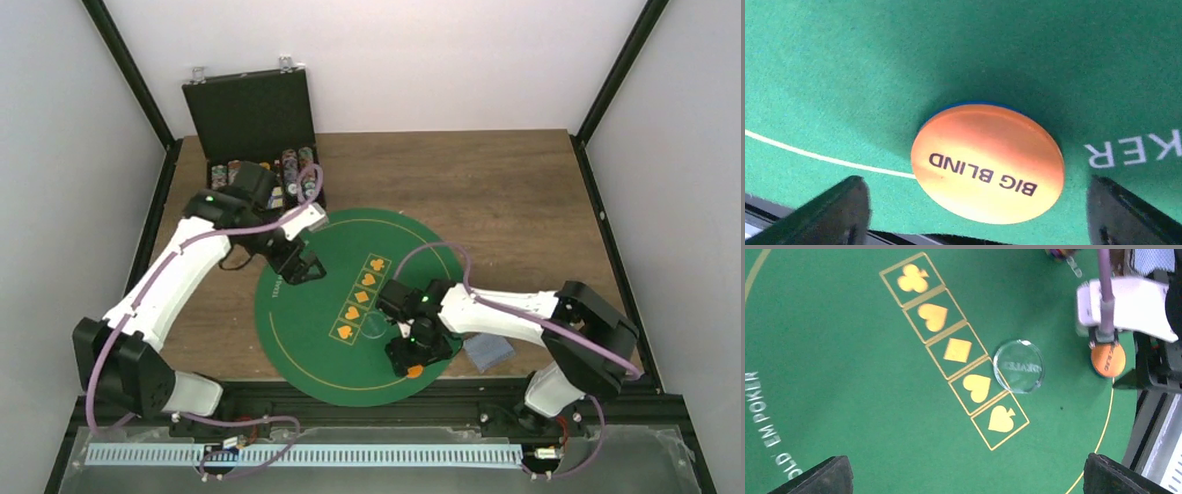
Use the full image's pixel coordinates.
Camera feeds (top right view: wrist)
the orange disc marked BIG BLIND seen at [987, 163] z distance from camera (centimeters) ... 9.3
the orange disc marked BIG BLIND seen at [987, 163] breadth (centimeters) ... 4.8
